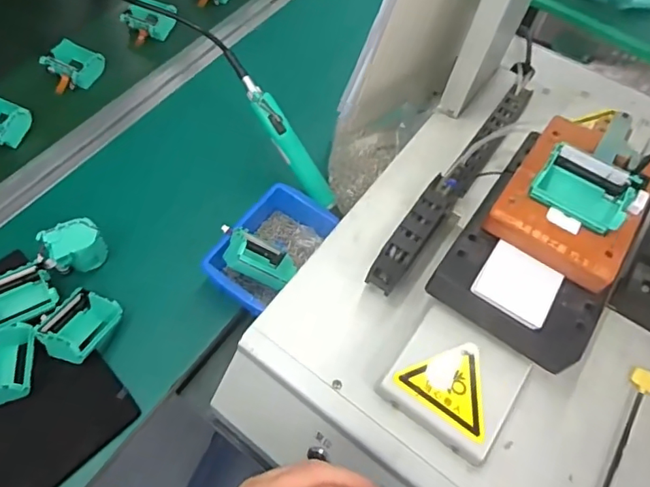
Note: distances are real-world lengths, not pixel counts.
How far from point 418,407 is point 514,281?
0.126m

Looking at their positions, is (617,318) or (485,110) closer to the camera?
(617,318)

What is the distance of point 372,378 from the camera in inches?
17.70

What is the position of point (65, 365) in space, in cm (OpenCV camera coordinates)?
(-26.2, 12.2, 49.9)

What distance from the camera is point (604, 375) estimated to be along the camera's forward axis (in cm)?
48.2

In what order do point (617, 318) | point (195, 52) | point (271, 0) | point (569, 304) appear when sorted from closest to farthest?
point (569, 304) < point (617, 318) < point (195, 52) < point (271, 0)

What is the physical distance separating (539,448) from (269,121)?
16.92 inches

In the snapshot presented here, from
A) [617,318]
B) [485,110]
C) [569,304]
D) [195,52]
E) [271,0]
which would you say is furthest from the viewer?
[271,0]

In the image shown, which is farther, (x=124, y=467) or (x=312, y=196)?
(x=312, y=196)

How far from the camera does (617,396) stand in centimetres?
47.1

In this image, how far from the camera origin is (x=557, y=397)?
0.463m

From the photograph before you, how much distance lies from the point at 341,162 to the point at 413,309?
0.815ft

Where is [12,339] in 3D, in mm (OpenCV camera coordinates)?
(-328, 100, 511)

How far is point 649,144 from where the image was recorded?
2.043 ft

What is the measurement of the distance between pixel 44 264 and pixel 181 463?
0.285 m

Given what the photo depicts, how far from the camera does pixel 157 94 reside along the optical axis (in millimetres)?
733

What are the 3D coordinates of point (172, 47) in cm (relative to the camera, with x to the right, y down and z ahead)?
(-25.2, -32.3, 80.6)

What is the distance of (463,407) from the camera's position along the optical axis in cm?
42.7

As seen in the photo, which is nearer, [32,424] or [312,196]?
[32,424]

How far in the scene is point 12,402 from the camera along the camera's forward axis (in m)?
0.479

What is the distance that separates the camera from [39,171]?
64.3 centimetres

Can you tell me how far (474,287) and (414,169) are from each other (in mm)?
182

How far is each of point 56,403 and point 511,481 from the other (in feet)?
1.337
